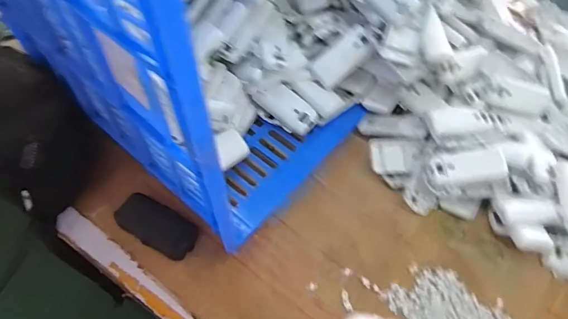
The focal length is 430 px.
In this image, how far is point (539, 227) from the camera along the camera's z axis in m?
0.517

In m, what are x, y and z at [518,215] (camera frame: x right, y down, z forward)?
(0.286, 0.068, 0.526)

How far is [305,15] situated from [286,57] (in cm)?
6.8

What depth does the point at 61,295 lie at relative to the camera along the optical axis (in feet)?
3.605

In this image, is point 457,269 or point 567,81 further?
point 567,81

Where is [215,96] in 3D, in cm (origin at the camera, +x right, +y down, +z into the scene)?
(-8.9, -8.2, 55.8)

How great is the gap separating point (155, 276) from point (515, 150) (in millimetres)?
488

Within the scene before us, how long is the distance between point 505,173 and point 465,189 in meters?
0.053

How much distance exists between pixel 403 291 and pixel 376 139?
20.5 centimetres

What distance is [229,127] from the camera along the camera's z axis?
1.855 ft

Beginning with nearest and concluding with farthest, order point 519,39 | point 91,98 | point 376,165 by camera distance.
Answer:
1. point 91,98
2. point 376,165
3. point 519,39

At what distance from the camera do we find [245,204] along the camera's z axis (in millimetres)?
560

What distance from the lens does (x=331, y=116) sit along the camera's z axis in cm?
60.9

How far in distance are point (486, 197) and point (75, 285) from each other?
39.73 inches

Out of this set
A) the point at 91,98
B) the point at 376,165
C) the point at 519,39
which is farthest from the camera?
the point at 519,39

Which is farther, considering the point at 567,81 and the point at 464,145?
the point at 567,81

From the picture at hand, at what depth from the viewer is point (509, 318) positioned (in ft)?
1.640

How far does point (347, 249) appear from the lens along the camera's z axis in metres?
0.557

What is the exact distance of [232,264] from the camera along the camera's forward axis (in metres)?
0.553

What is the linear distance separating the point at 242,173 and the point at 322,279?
17.1 centimetres

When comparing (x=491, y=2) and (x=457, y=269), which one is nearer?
(x=457, y=269)

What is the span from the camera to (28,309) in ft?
3.495

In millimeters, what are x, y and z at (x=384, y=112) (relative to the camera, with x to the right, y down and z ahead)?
(145, -67, 625)
